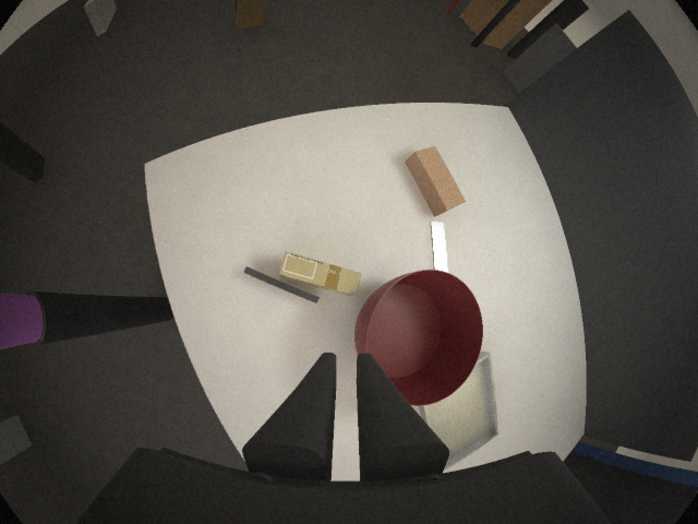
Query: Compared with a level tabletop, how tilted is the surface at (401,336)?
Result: 0°.
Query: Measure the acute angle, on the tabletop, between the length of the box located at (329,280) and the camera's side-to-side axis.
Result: 14°.
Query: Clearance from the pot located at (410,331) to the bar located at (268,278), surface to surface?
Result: 5 centimetres.
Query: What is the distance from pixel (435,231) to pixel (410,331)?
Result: 16 centimetres.
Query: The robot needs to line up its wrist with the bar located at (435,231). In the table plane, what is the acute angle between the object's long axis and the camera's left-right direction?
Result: 88°.
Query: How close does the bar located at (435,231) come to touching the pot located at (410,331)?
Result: 3 centimetres.
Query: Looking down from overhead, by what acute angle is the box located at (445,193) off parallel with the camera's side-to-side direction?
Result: 63°.
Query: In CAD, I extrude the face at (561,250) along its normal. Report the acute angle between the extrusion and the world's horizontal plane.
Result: 90°.
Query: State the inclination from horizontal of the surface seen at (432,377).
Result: 79°.
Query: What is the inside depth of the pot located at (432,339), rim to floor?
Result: 8 centimetres.
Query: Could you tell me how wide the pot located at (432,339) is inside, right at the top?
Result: 16 centimetres.
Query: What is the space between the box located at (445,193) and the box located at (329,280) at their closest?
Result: 17 centimetres.
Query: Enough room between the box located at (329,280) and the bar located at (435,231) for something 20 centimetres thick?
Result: Nope.
